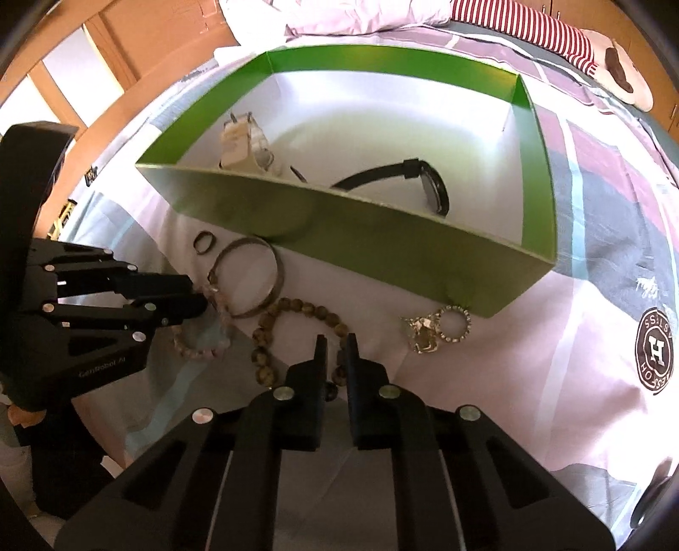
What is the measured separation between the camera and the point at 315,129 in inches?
8.88

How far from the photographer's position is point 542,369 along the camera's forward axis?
0.369ft

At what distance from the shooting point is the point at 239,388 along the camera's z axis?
0.459 feet

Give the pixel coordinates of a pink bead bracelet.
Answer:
(214,335)

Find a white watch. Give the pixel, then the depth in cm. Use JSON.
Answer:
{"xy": [244, 144], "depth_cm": 15.0}

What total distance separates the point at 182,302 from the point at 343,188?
12.6cm

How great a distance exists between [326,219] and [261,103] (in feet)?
0.772

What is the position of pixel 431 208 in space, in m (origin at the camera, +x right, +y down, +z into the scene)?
(0.066, -0.046, 0.168)

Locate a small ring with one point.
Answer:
(204, 243)

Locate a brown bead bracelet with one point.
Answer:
(292, 335)

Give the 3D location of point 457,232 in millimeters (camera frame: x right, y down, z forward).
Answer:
(43, -15, 84)

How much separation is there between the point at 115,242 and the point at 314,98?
0.289 m

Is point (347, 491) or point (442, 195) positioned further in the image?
point (442, 195)

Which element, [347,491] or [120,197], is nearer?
[347,491]

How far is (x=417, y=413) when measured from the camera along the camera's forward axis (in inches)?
2.61

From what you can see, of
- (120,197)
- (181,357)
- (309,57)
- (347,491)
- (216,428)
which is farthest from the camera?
(120,197)

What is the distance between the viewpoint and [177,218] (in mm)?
210

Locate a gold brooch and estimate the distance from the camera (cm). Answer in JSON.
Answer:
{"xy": [425, 332], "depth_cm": 13.7}

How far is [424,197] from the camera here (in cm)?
17.3

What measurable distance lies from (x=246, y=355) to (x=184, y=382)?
0.054 metres

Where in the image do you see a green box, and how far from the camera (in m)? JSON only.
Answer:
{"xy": [381, 237], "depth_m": 0.110}

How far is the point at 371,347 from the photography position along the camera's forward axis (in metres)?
0.139

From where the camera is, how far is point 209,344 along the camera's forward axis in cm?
15.5
